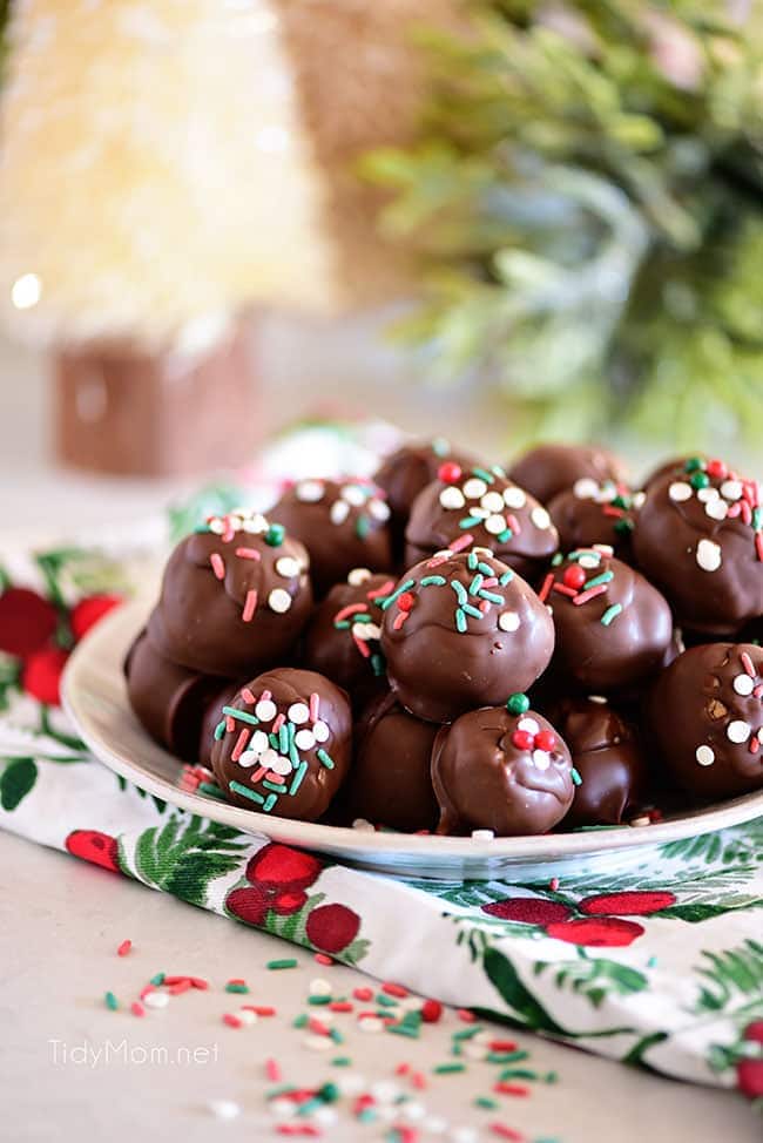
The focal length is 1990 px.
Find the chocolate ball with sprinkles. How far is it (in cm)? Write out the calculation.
Position in the image: (463, 634)
Endpoints: (387, 677), (534, 593)
Apparent size = √((534 - 387)² + (677 - 593)²) = 169 px
True size ≈ 3.1 cm
Distance = focal length · true size / apparent size = 1990 · 3.1 / 169 = 36.5 cm
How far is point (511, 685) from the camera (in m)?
0.364
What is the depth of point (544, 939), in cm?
34.7
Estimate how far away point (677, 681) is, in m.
0.378
